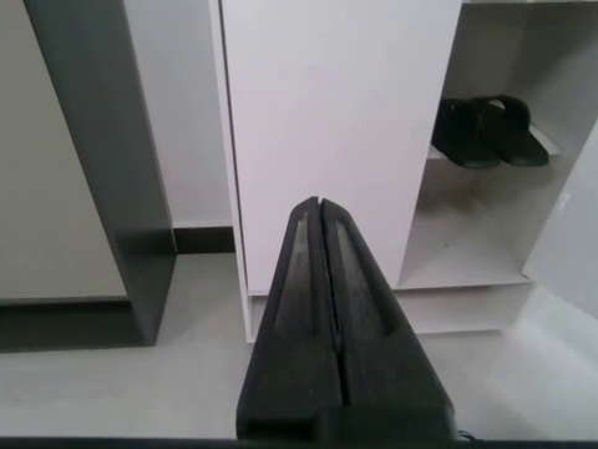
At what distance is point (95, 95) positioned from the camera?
1.727ft

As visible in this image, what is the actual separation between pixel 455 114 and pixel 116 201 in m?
0.554

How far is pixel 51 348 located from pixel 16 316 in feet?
0.314

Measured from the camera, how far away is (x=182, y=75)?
27.83 inches

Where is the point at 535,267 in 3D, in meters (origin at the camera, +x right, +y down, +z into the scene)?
(0.388, 0.071, 0.671)

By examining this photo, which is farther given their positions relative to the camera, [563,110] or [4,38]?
[563,110]

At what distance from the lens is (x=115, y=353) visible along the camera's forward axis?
705 millimetres

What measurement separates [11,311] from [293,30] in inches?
27.93

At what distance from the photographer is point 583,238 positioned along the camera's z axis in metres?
0.593

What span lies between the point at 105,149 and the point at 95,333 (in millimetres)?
350

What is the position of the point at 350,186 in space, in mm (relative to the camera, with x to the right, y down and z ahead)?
(68, -50, 542)

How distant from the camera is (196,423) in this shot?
0.613 metres

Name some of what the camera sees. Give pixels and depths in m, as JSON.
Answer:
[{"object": "floor", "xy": [76, 387], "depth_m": 0.649}]

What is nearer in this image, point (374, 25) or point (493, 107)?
point (374, 25)

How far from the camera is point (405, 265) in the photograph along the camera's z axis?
711 millimetres

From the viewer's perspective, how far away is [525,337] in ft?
2.490

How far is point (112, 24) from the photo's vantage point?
0.589 m

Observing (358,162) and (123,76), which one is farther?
(123,76)
